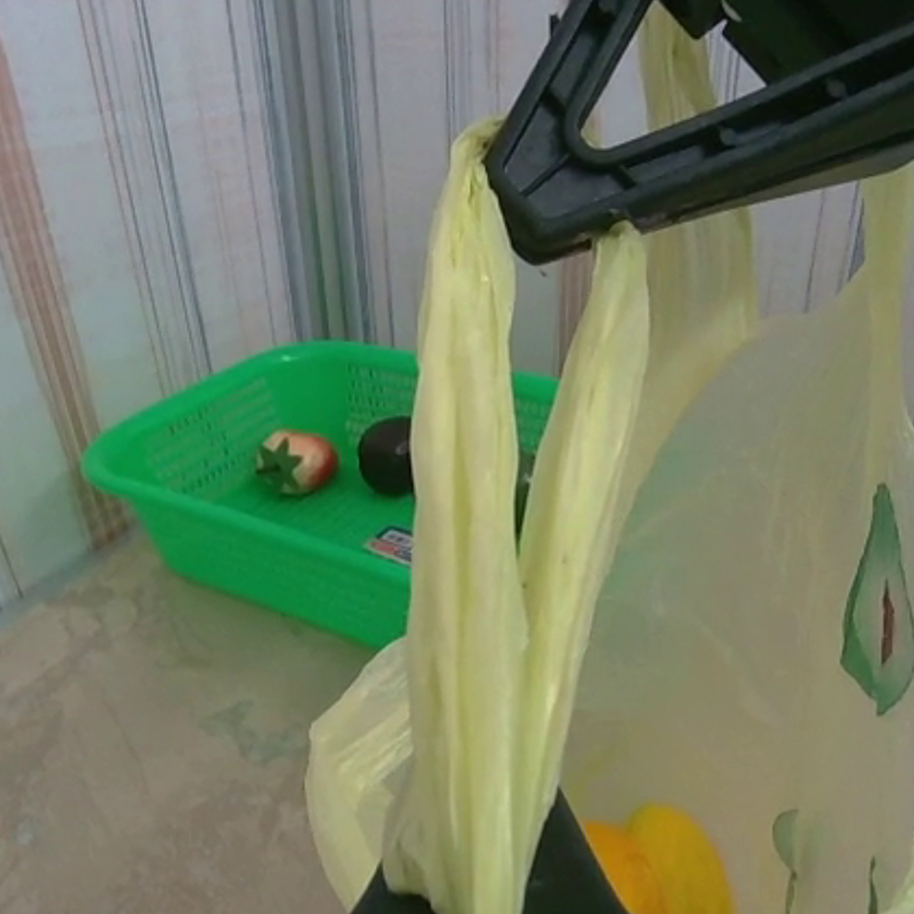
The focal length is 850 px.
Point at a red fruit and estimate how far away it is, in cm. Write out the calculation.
Pixel: (294, 460)
Edge pixels: (258, 456), (335, 471)
Size in pixels = sqrt((335 - 258)**2 + (471 - 456)**2) = 78 px
True size ~ 6.1 cm
Depth = focal length * true size / size in pixels = 850 * 6.1 / 78 = 66.5 cm
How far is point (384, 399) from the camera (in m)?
0.715
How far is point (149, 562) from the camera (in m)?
0.623
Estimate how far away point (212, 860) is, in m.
0.402
